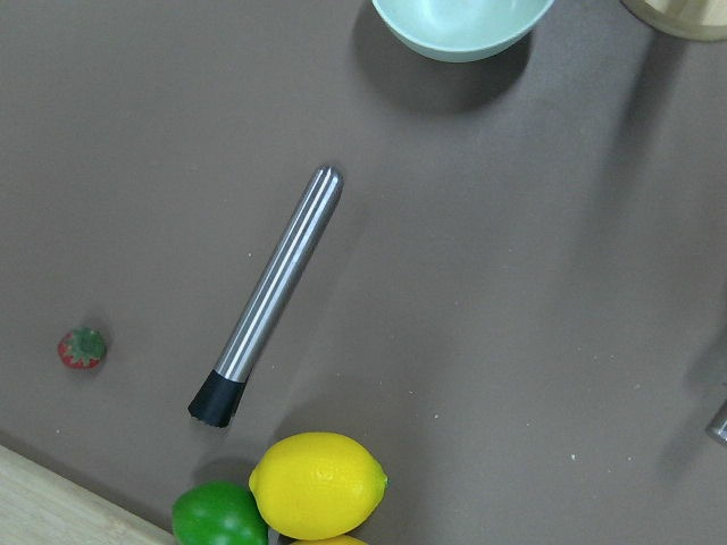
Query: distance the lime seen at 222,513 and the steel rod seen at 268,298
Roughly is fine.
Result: Roughly 6 in.
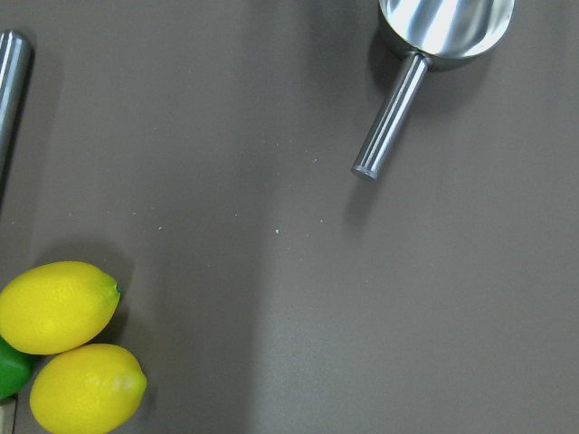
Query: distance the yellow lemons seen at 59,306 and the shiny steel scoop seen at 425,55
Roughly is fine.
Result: Roughly 12 in.
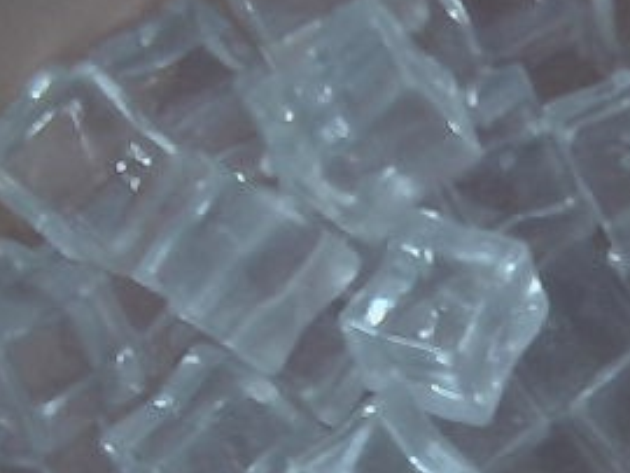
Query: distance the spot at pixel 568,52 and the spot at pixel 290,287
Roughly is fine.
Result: Roughly 2 in.
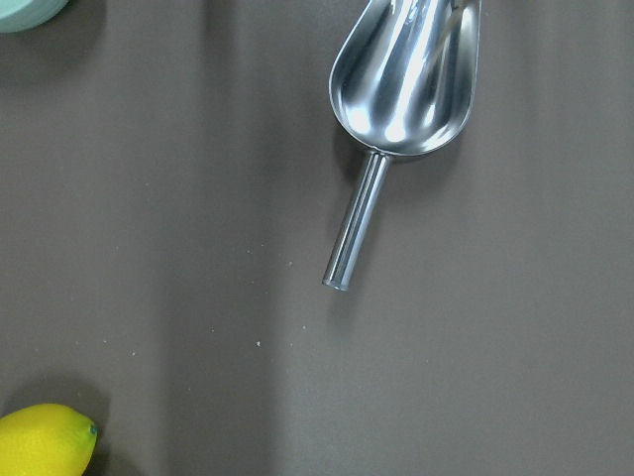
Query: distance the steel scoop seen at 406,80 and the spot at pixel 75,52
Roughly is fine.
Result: Roughly 10 in.
